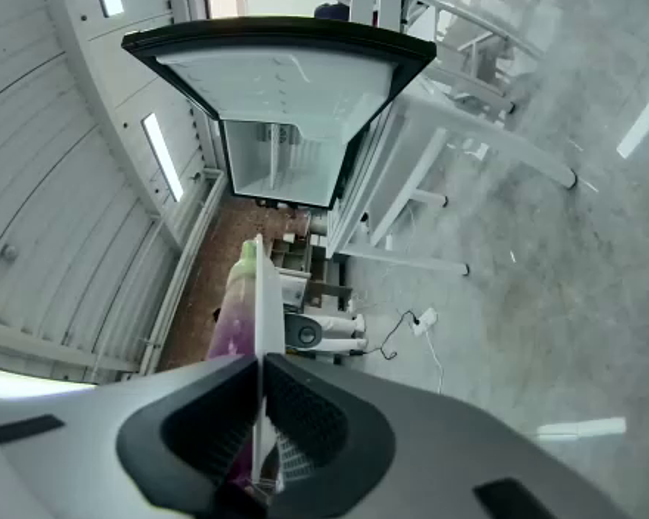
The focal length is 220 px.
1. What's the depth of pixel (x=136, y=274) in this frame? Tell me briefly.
The camera is 227 centimetres from pixel (x=136, y=274).
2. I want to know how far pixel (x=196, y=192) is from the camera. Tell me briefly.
372 centimetres from the camera.
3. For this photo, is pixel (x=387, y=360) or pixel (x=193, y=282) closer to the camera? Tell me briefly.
Pixel (x=387, y=360) is closer.
